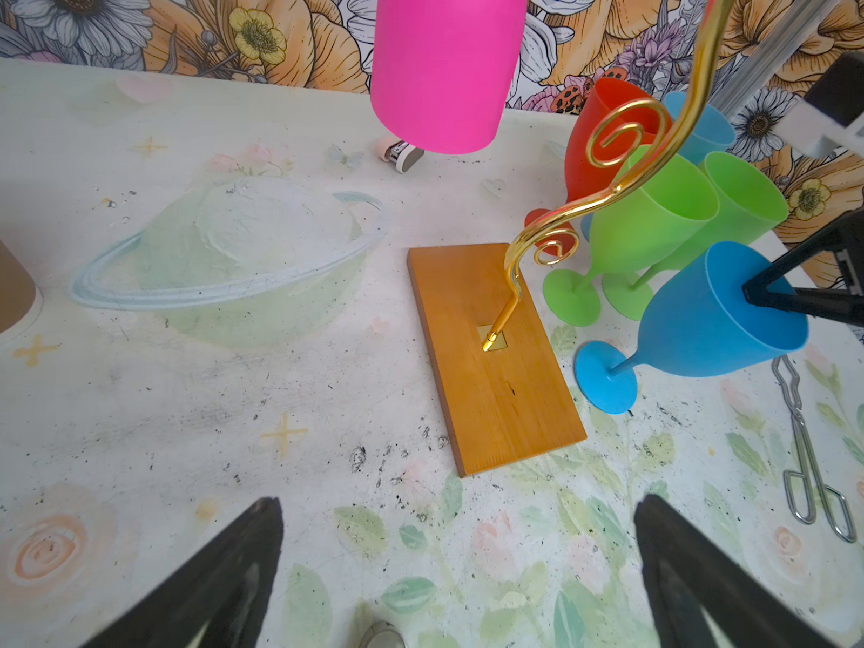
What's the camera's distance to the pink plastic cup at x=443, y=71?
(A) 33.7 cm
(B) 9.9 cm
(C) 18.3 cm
C
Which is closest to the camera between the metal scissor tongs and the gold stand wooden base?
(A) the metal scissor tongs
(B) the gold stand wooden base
B
